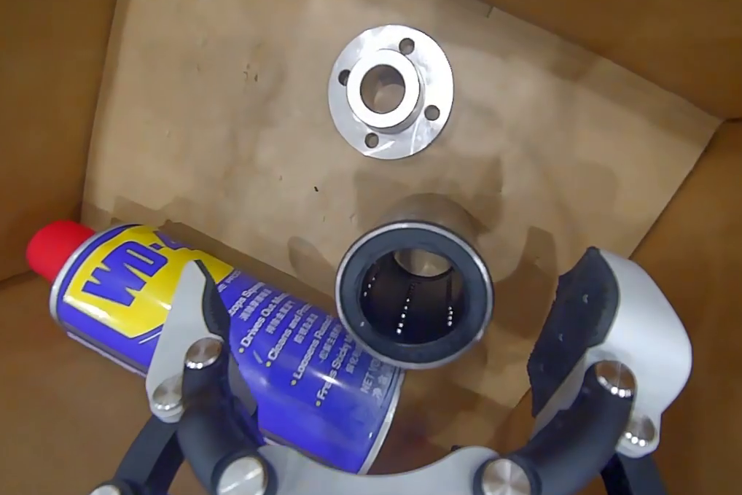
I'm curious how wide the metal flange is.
0.054 m
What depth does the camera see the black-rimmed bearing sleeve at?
0.143 m
